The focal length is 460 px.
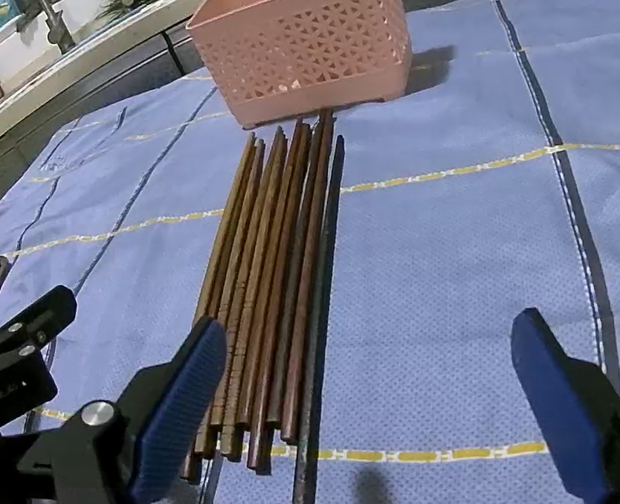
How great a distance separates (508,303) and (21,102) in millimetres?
887

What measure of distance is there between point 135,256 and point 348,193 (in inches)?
6.25

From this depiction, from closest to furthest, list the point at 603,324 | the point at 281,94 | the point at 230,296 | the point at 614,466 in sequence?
1. the point at 614,466
2. the point at 603,324
3. the point at 230,296
4. the point at 281,94

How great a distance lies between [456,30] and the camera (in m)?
0.390

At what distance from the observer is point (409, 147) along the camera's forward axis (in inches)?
10.90

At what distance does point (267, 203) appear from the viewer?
287 mm

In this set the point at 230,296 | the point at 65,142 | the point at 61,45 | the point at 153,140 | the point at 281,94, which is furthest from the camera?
the point at 61,45

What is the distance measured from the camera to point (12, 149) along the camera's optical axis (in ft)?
2.508

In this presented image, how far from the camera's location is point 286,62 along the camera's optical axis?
12.90 inches

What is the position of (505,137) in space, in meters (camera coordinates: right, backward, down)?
(0.114, -0.245, -0.066)

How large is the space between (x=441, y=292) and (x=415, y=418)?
0.196 feet

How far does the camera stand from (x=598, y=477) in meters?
0.060

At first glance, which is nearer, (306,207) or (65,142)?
(306,207)

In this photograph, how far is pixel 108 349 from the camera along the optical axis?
259 millimetres

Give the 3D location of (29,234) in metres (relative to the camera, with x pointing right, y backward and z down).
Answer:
(-0.298, -0.419, -0.010)

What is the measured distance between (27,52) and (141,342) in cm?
128.0

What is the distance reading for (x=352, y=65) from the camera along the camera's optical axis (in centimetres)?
31.6

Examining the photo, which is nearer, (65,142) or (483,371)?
(483,371)

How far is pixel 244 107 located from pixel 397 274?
22.4 centimetres

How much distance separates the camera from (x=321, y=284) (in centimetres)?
23.0

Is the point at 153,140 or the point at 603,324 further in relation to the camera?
the point at 153,140

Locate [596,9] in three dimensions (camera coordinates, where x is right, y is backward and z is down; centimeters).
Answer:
(26.2, -31.8, -22.2)

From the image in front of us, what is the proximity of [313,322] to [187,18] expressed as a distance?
2.346 feet
